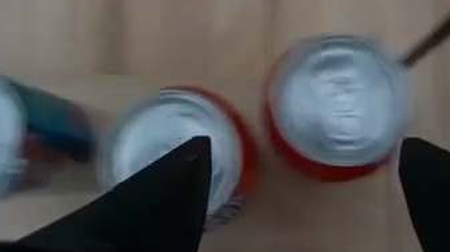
narrower than 0.03 meters, the upright shelved can? Return JSON.
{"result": false}
How far from the camera would you say the upright shelved can is? In meters, please. Return JSON.
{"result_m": 0.172}
